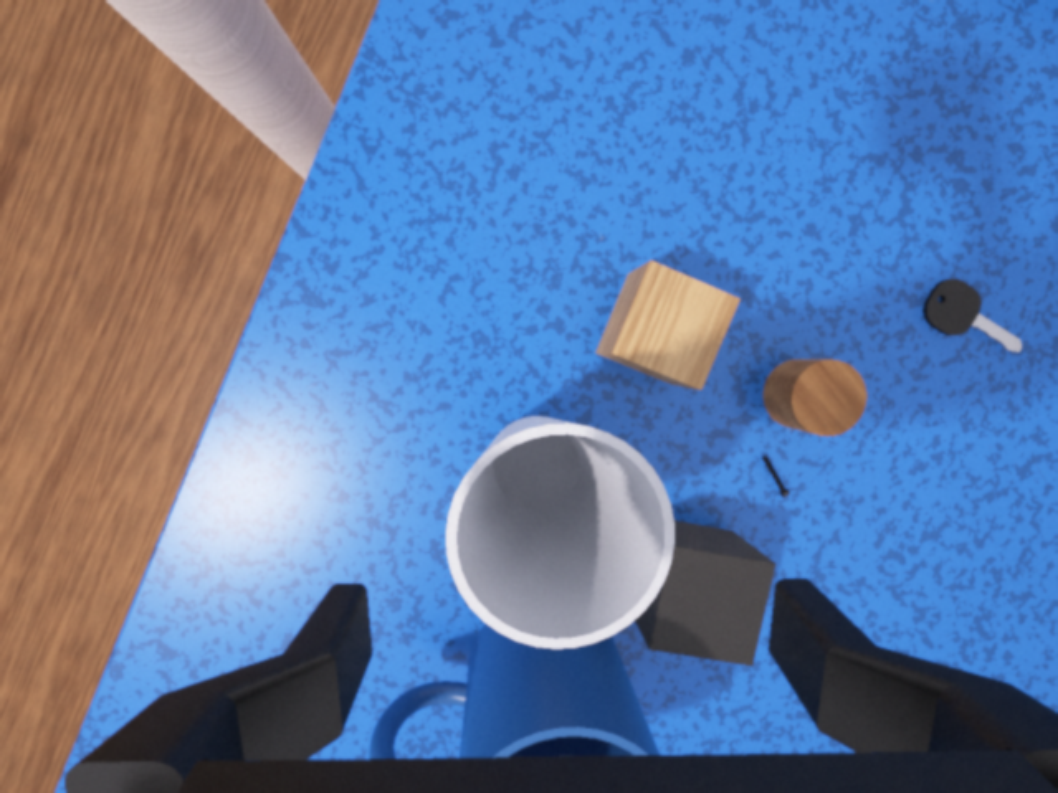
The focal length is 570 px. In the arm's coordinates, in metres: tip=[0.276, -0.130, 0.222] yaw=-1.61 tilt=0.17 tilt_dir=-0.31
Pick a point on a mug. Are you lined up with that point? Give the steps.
Mug: pixel (533, 702)
Spot straight below the gripper: (530, 472)
Gap right in the picture ≈ -0.004 m
Gap up in the picture ≈ -0.066 m
Picture right, in the arm's axes = (cos(yaw), sin(yaw)) = (cos(-1.61), sin(-1.61)) = (-0.039, -0.999)
Picture up, in the arm's axes = (-sin(yaw), cos(yaw)) = (0.999, -0.039)
Move = gap right × picture right + gap up × picture up = -0.004 × (-0.039, -0.999) + (-0.066) × (0.999, -0.039) = (-0.066, 0.007) m
New position = tip + move = (0.276, -0.130) + (-0.066, 0.007) = (0.210, -0.123) m
Distance to move = √((-0.066)² + 0.007²) = 0.066 m
Lined up (within 0.02 m)? 0.066 ≥ 0.02, so no
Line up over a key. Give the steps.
Key: pixel (962, 313)
Spot straight below the gripper: (530, 472)
Gap right in the picture ≈ 0.220 m
Gap up in the picture ≈ 0.079 m
Picture right, in the arm's axes = (cos(yaw), sin(yaw)) = (cos(-1.61), sin(-1.61)) = (-0.039, -0.999)
Picture up, in the arm's axes = (-sin(yaw), cos(yaw)) = (0.999, -0.039)
Move = gap right × picture right + gap up × picture up = 0.220 × (-0.039, -0.999) + 0.079 × (0.999, -0.039) = (0.070, -0.223) m
New position = tip + move = (0.276, -0.130) + (0.070, -0.223) = (0.346, -0.353) m
Distance to move = √(0.070² + (-0.223)²) = 0.234 m
Lined up before moving (within 0.02 m)? 0.234 ≥ 0.02, so no
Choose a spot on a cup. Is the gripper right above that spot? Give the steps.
Cup: pixel (559, 534)
Spot straight below the gripper: (530, 472)
Gap right in the picture ≈ 0.010 m
Gap up in the picture ≈ -0.021 m
Picture right, in the arm's axes = (cos(yaw), sin(yaw)) = (cos(-1.61), sin(-1.61)) = (-0.039, -0.999)
Picture up, in the arm's axes = (-sin(yaw), cos(yaw)) = (0.999, -0.039)
Move = gap right × picture right + gap up × picture up = 0.010 × (-0.039, -0.999) + (-0.021) × (0.999, -0.039) = (-0.021, -0.009) m
New position = tip + move = (0.276, -0.130) + (-0.021, -0.009) = (0.255, -0.139) m
Distance to move = √((-0.021)² + (-0.009)²) = 0.023 m
Lined up (within 0.02 m)? 0.023 ≥ 0.02, so no
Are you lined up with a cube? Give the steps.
Cube: pixel (668, 326)
Spot straight below the gripper: (530, 472)
Gap right in the picture ≈ 0.056 m
Gap up in the picture ≈ 0.070 m
Picture right, in the arm's axes = (cos(yaw), sin(yaw)) = (cos(-1.61), sin(-1.61)) = (-0.039, -0.999)
Picture up, in the arm's axes = (-sin(yaw), cos(yaw)) = (0.999, -0.039)
Move = gap right × picture right + gap up × picture up = 0.056 × (-0.039, -0.999) + 0.070 × (0.999, -0.039) = (0.068, -0.059) m
New position = tip + move = (0.276, -0.130) + (0.068, -0.059) = (0.344, -0.189) m
Distance to move = √(0.068² + (-0.059)²) = 0.090 m
Lined up (within 0.02 m)? 0.090 ≥ 0.02, so no
